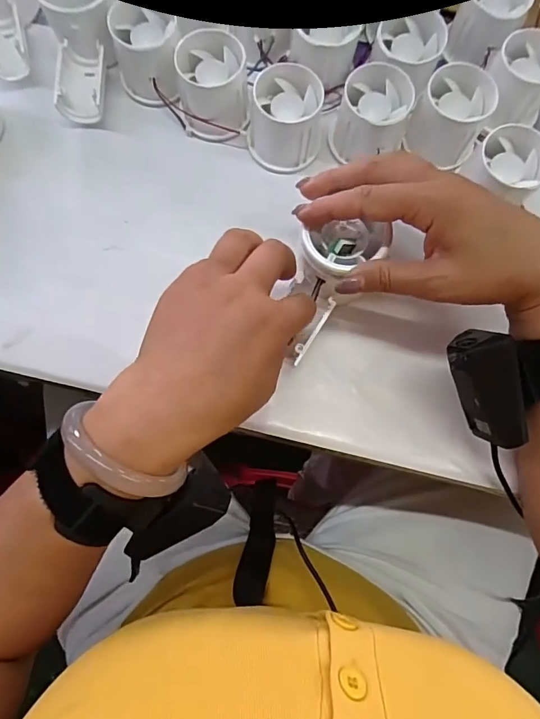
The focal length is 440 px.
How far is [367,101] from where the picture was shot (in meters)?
0.325

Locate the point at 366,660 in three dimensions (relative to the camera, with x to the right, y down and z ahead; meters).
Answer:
(0.044, 0.138, 0.201)

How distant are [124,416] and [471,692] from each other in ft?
0.660

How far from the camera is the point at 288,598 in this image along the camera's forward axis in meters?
0.333

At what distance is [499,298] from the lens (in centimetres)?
24.2

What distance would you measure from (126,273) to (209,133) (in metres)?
0.133

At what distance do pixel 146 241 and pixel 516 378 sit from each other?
27.4cm

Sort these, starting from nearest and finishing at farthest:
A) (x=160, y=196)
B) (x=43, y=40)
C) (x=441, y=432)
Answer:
(x=441, y=432)
(x=160, y=196)
(x=43, y=40)

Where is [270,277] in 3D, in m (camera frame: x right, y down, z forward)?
(0.000, -0.046, 0.246)

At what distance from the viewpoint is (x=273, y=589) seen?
0.337 m

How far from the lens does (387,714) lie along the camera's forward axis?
0.600 ft

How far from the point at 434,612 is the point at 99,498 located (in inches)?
13.12

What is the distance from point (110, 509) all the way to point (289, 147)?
0.914ft

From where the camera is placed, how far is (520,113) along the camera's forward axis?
0.341 m

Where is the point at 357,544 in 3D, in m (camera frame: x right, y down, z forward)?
(0.091, 0.193, 0.457)

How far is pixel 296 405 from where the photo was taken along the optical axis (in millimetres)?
316

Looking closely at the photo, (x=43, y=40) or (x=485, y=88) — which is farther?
(x=43, y=40)

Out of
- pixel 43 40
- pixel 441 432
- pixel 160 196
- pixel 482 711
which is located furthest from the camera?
pixel 43 40

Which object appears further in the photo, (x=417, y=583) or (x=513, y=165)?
(x=417, y=583)

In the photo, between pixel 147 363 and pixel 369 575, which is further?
pixel 369 575

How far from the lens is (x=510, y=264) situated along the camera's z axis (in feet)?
0.765

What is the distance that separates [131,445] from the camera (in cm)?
20.5

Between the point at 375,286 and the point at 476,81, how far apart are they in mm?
193
